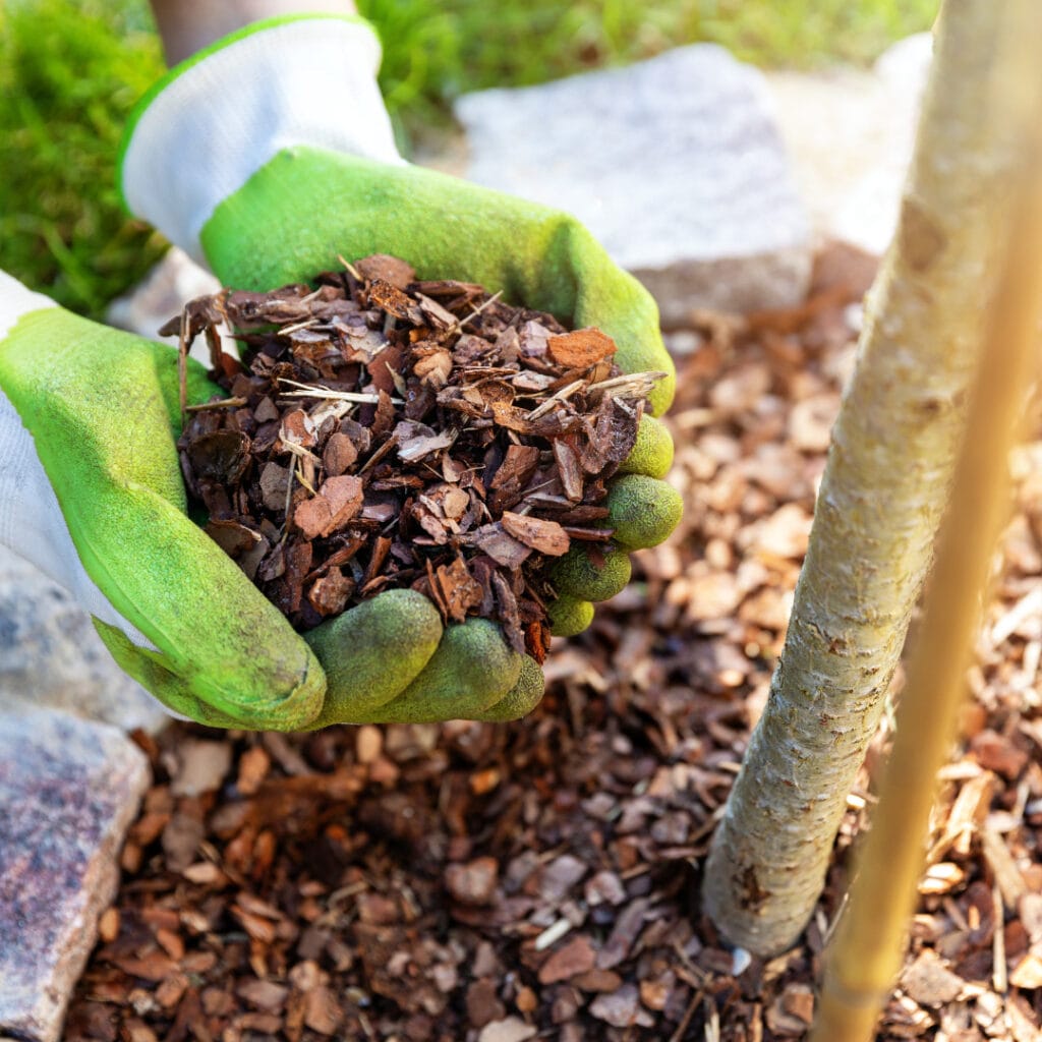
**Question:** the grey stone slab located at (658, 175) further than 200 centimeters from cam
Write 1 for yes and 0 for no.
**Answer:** 0

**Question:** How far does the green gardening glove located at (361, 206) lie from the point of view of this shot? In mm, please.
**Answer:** ~528 millimeters

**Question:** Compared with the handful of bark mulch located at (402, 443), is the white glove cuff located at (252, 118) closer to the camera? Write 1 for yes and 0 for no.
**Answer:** 0

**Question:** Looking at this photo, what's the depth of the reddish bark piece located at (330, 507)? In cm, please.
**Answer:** ~46.1 centimeters

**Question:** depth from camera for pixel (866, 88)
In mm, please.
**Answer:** ~844 millimeters

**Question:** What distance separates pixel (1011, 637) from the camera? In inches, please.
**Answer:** ~23.5 inches

